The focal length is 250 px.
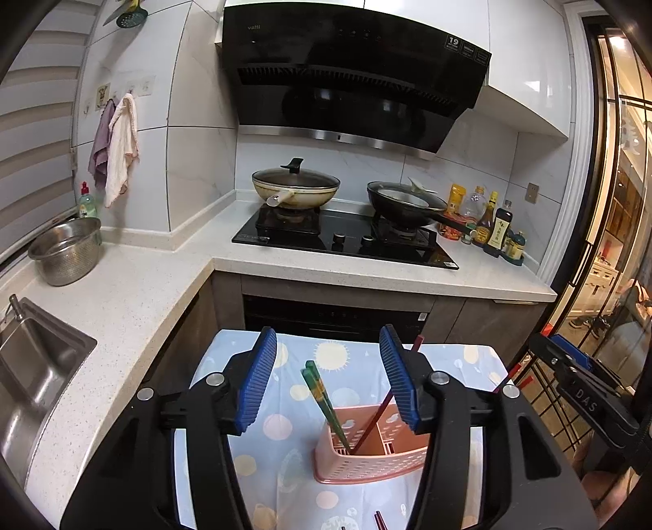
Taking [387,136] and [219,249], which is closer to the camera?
[219,249]

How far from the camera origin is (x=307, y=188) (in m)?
0.77

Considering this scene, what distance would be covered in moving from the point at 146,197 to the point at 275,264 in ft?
1.42

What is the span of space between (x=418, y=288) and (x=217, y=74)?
3.213 ft

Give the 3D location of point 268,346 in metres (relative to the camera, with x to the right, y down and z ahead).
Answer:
(-0.027, 0.037, 0.108)

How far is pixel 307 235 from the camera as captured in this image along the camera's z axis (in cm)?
83.8

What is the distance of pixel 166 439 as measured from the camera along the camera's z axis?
5.5 cm

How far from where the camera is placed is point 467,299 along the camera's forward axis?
72.8cm

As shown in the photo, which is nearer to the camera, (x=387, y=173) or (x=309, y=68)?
(x=309, y=68)

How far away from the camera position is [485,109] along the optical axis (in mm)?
822

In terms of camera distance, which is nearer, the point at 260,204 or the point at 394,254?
the point at 394,254

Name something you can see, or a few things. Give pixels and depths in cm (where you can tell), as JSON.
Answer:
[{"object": "dark red chopstick", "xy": [379, 412], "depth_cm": 24.0}, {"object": "L-shaped counter", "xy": [135, 294], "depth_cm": 44.1}, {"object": "blue patterned cloth", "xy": [294, 408], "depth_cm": 35.9}, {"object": "steel colander", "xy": [67, 249]}, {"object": "sink", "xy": [29, 367]}, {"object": "pink perforated utensil holder", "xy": [369, 453]}]

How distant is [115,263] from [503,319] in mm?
1321

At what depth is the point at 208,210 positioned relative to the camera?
834 millimetres

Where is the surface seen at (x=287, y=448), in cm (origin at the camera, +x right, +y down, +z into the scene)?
(-5.8, 27.1, 29.4)

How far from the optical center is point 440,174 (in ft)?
3.58

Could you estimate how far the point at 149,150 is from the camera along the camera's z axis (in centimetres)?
49.8

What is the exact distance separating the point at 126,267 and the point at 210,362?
0.38 meters
